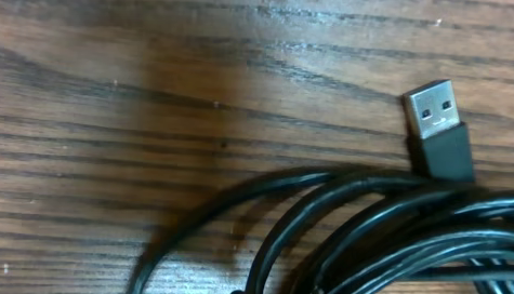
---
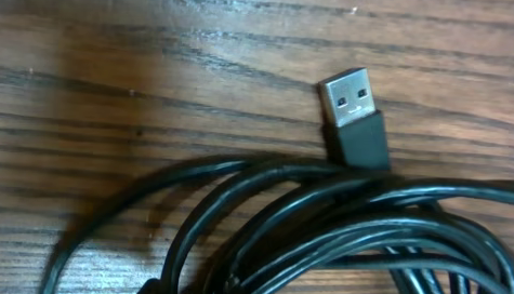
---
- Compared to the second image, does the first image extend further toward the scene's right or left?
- left
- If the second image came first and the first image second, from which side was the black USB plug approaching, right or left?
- left
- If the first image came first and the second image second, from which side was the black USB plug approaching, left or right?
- right
